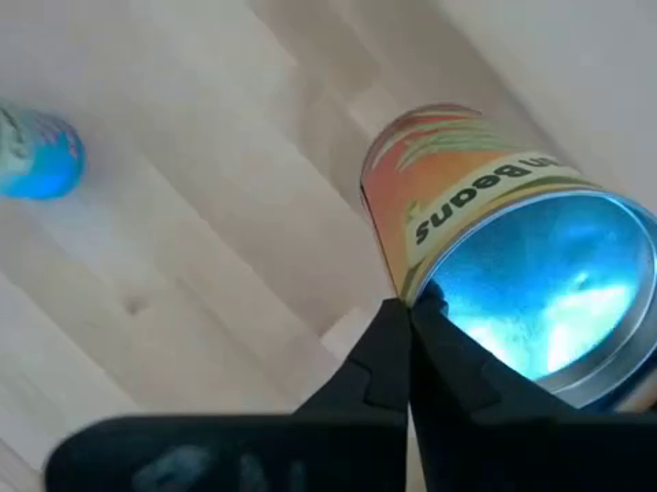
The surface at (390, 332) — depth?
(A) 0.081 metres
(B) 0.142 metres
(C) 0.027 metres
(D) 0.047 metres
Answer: (A)
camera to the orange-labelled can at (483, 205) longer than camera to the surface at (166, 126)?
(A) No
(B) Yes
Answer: (A)
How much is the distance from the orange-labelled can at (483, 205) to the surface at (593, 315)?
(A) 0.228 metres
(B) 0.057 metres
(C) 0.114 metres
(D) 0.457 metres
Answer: (B)
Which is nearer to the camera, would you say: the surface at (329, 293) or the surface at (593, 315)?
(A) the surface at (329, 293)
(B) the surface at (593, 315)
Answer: (B)
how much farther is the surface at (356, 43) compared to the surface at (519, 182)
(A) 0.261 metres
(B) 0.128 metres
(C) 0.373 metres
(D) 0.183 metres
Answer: (A)
